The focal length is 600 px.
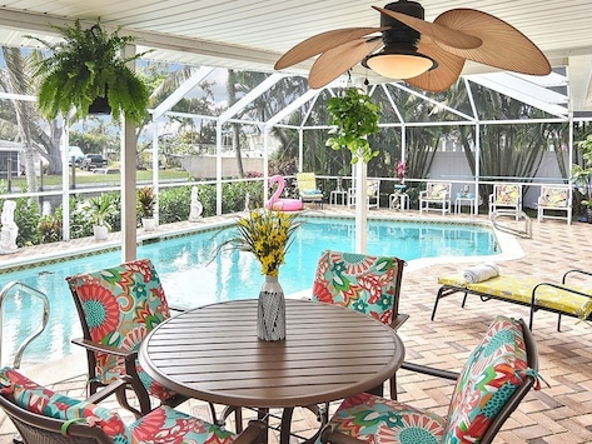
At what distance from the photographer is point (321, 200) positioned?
1506cm

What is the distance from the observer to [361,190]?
6.69 m

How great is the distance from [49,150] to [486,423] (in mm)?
10431

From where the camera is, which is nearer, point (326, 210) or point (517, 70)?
point (517, 70)

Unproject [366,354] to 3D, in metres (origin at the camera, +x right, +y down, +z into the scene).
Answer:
(0.28, 0.52, 2.35)

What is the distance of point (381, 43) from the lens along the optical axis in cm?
281

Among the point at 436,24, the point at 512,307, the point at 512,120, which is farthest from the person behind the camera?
the point at 512,120

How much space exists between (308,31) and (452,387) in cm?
286

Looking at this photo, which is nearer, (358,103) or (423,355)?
(423,355)

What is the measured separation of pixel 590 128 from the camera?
13.3 m

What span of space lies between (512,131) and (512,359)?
13437mm

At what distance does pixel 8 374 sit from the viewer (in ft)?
5.00

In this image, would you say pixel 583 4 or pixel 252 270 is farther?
pixel 252 270

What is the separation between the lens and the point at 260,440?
202cm

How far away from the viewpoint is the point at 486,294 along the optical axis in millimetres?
4759

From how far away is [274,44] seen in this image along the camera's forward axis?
5.27 meters

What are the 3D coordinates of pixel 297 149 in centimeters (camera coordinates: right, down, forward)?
(3, -196, 1620)

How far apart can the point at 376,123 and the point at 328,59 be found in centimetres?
249

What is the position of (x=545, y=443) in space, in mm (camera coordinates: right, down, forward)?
(1239, 1104, 2987)

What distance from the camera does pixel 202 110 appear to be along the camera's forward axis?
14051 millimetres

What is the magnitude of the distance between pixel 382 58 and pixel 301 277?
5841 millimetres

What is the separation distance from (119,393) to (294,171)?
13.6 metres

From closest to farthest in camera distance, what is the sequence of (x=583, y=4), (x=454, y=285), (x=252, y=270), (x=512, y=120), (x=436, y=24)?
(x=436, y=24) → (x=583, y=4) → (x=454, y=285) → (x=252, y=270) → (x=512, y=120)
